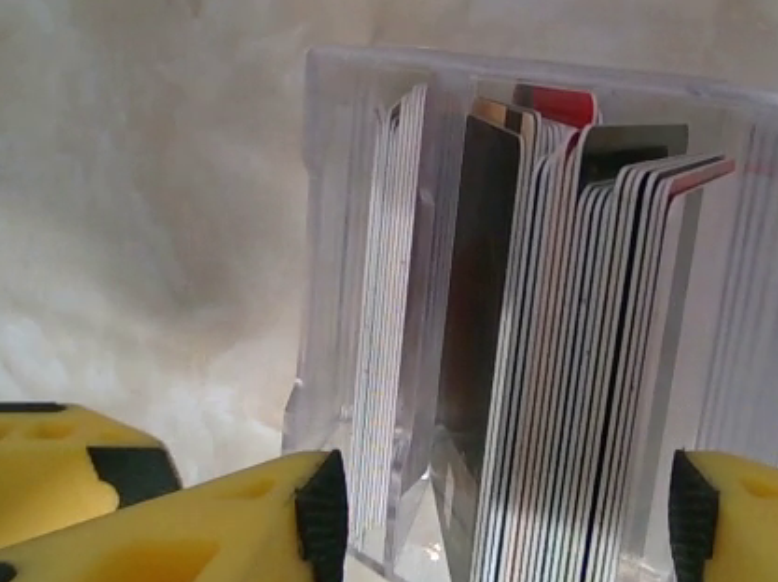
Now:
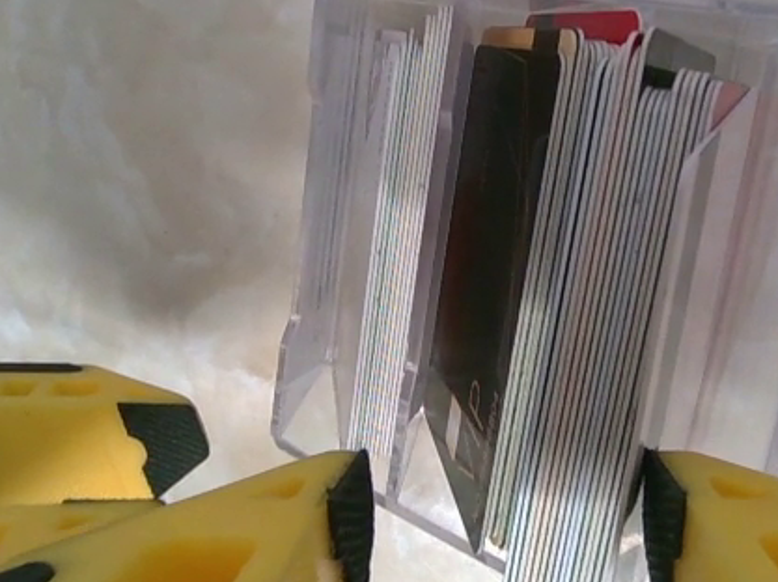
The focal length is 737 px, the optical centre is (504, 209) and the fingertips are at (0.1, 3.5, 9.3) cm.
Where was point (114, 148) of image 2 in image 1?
[140, 207]
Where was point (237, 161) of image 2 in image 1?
[250, 218]
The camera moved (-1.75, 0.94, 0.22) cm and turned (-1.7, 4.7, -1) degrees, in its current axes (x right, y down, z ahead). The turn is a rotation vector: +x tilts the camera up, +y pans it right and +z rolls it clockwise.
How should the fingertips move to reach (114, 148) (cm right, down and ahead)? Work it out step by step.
In image 1: (140, 207)
Lens distortion: small
Without the rotation = (140, 207) rotated by (1.7, -4.7, 1) degrees = (61, 177)
Parallax in x = 61 - 114 = -53 px
Pixels from centre = 61 - 504 = -443 px
Depth = (focal length * move right - pixels from centre * move ahead) / parallax = (737 * (-1.75) - (-443) * 0.22) / (-53) = (-1289.75 - (-97.46)) / (-53) = -1192.29 / (-53) = 22.5 cm
Right of the camera = (x - centre x) * depth / focal length = (114 - 504) * 22.5 / 737 = -11.9 cm
Down from the camera = (y - centre y) * depth / focal length = (148 - 209) * 22.5 / 737 = -1.9 cm
Offset = (right, down, depth) - fingertips = (-11.9, -1.9, 22.5) - (0.1, 3.5, 9.3) = (-12.0, -5.4, 13.2) cm
Between the fingers? no
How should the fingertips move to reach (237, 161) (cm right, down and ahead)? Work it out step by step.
In image 1: (250, 218)
Lens distortion: small
Without the rotation = (250, 218) rotated by (1.7, -4.7, 1) degrees = (180, 191)
Parallax in x = 180 - 237 = -57 px
Pixels from centre = 180 - 504 = -324 px
Depth = (focal length * move right - pixels from centre * move ahead) / parallax = (737 * (-1.75) - (-324) * 0.22) / (-57) = (-1289.75 - (-71.28)) / (-57) = -1218.47 / (-57) = 21.4 cm
Right of the camera = (x - centre x) * depth / focal length = (237 - 504) * 21.4 / 737 = -7.8 cm
Down from the camera = (y - centre y) * depth / focal length = (161 - 209) * 21.4 / 737 = -1.4 cm
Offset = (right, down, depth) - fingertips = (-7.8, -1.4, 21.4) - (0.1, 3.5, 9.3) = (-7.9, -4.9, 12.1) cm
Between the fingers? no
